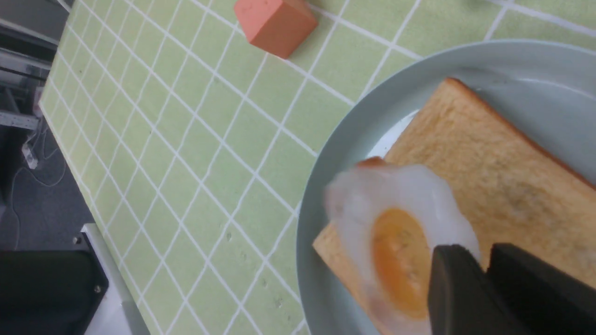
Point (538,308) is 10.6 centimetres above the table.
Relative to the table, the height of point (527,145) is 1.9 centimetres.
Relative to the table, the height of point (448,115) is 1.8 centimetres.
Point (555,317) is 11.0 centimetres above the table.
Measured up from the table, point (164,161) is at 0.0 centimetres.
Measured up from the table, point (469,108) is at 1.9 centimetres.
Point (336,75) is 0.0 centimetres above the table.
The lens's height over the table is 20.7 centimetres.
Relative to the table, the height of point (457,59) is 1.5 centimetres.
